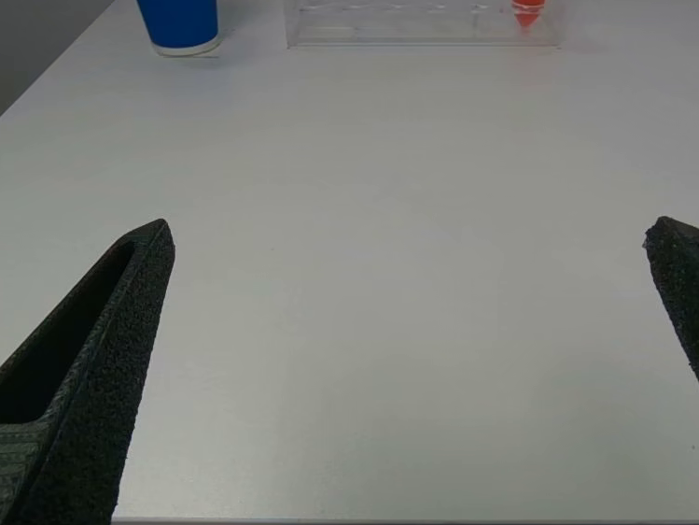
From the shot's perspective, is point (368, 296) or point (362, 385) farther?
point (368, 296)

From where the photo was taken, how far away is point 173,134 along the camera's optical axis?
1.361ft

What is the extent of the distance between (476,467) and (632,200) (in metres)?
0.203

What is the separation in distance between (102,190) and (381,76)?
0.766ft

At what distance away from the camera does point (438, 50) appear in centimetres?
51.7

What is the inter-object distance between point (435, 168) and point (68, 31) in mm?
585

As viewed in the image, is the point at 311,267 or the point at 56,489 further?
the point at 311,267

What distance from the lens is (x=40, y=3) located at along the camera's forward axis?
71.5cm

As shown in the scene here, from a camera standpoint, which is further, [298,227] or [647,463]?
[298,227]

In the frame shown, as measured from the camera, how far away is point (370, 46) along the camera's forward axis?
0.528 meters

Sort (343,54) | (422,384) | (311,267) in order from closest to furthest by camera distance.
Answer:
1. (422,384)
2. (311,267)
3. (343,54)

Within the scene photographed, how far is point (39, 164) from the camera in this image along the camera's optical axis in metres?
0.388

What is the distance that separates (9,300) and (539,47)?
0.452 metres

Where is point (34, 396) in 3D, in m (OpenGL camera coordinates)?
(-0.043, -0.018, -0.083)

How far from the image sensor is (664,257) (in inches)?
4.47

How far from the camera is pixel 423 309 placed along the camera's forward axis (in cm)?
28.5

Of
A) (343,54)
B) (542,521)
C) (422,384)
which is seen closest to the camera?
(542,521)

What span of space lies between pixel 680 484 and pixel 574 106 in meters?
0.299

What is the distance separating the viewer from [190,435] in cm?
23.8

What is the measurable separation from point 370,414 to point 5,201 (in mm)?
262

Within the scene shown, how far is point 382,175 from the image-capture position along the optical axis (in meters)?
0.370

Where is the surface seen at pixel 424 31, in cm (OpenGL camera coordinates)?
(6.7, 20.5, -53.0)

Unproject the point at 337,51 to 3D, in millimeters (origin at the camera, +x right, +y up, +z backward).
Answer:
(-10, 182, -518)
